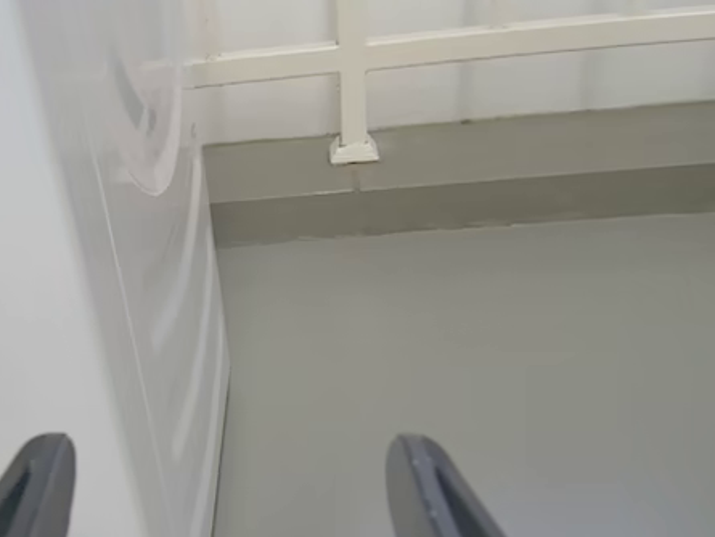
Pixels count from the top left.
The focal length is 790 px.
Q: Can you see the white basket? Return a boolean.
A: false
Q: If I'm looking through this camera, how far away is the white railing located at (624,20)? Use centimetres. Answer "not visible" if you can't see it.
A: 114.1 cm
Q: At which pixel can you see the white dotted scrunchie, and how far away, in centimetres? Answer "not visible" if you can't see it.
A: not visible
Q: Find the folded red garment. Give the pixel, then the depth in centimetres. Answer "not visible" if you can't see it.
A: not visible
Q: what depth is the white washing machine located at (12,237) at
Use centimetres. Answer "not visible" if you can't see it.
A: 32.2 cm
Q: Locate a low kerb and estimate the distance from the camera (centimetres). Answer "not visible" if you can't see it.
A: (704,156), 115.0 cm
